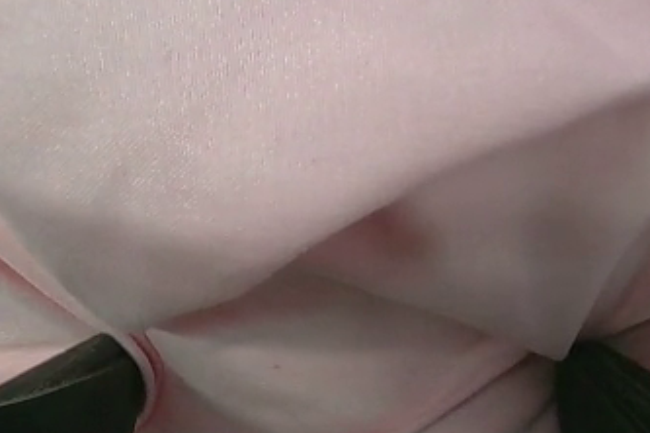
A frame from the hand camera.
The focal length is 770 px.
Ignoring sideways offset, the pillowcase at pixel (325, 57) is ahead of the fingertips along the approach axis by 0.9cm.
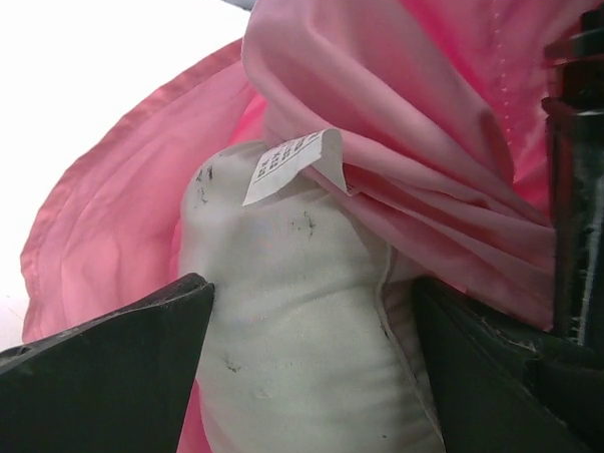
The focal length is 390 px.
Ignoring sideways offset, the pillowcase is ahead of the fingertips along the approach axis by 1.5cm.
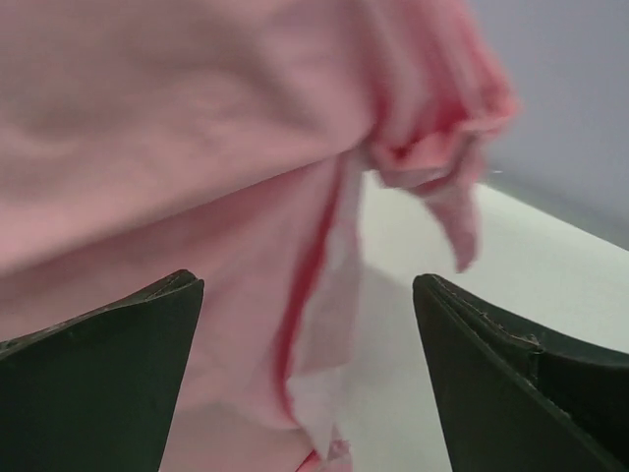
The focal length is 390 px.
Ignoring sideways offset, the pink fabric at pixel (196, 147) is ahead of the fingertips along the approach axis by 4.7cm.
